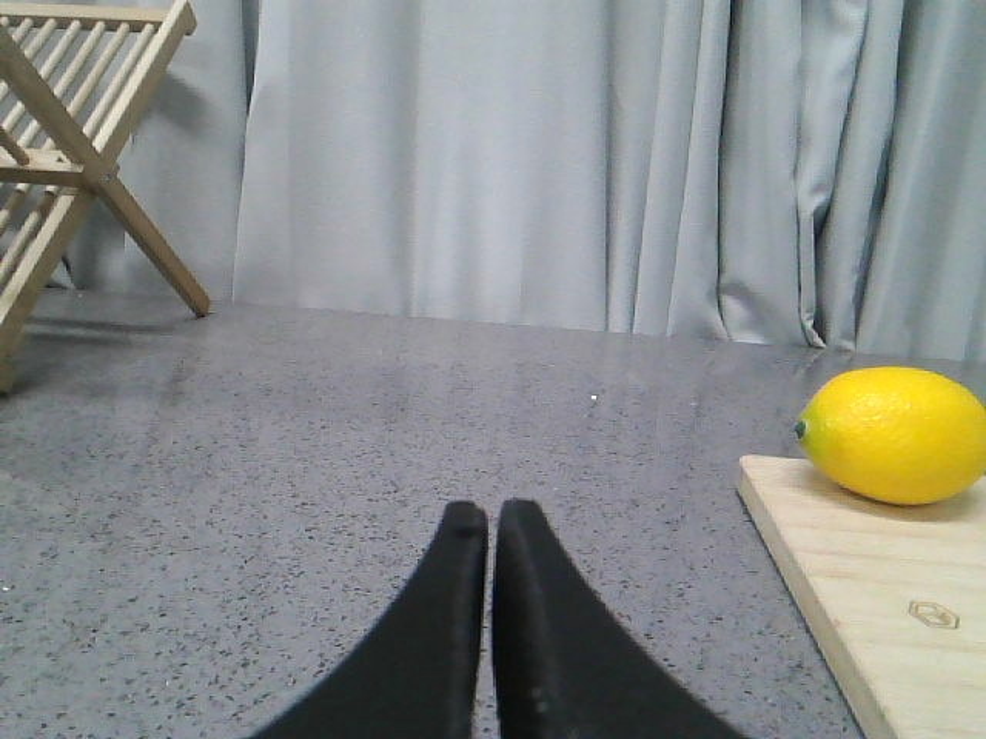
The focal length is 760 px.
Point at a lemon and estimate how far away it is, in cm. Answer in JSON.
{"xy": [895, 431], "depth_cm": 34.1}
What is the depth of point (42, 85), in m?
0.473
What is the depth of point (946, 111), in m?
0.668
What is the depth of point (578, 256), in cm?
73.1
